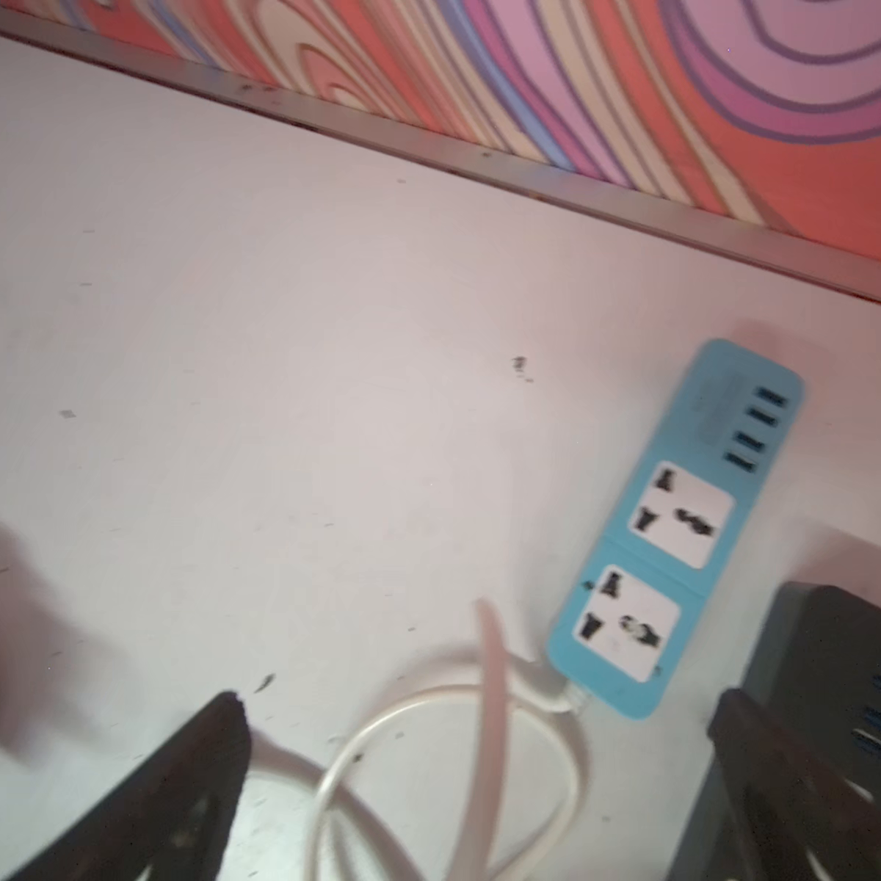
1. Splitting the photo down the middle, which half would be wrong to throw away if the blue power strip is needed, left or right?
Right.
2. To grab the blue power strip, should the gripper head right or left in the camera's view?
Right.
